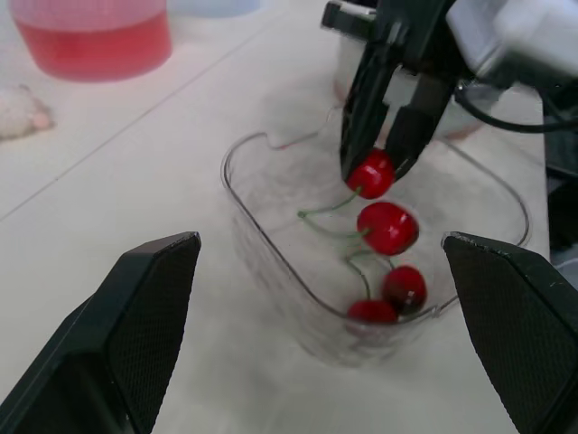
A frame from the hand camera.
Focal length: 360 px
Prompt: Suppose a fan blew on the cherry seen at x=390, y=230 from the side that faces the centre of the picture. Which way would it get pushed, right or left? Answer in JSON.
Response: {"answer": "right"}

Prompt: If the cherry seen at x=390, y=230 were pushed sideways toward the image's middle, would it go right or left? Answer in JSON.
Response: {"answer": "left"}

